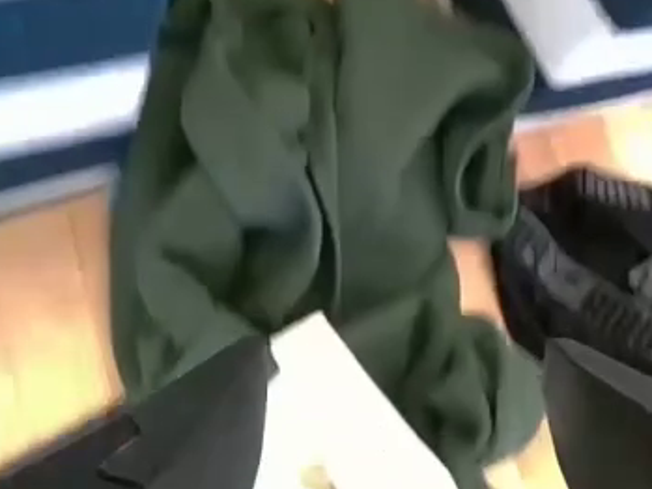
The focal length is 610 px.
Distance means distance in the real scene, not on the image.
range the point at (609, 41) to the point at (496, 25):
10 centimetres
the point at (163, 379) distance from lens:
30 centimetres
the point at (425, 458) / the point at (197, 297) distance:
13 centimetres
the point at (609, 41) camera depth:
35 centimetres
